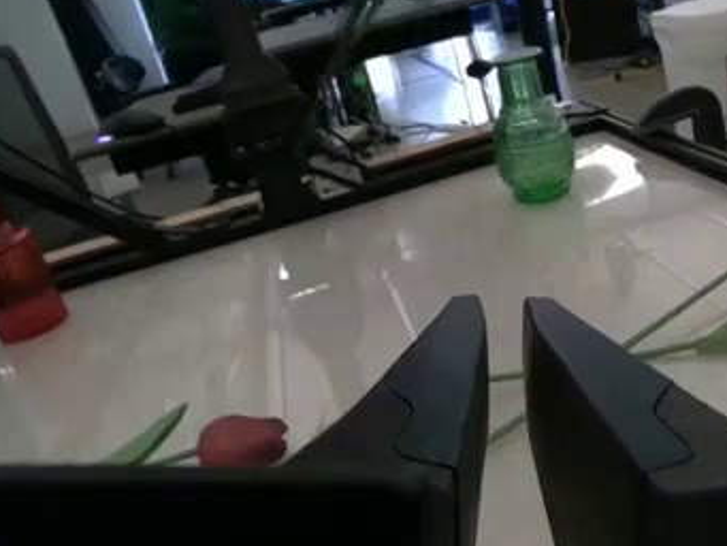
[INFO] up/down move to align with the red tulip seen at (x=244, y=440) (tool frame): down 186 millimetres
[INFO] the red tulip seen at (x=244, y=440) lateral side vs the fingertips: left
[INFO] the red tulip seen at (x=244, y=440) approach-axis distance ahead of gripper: 195 millimetres
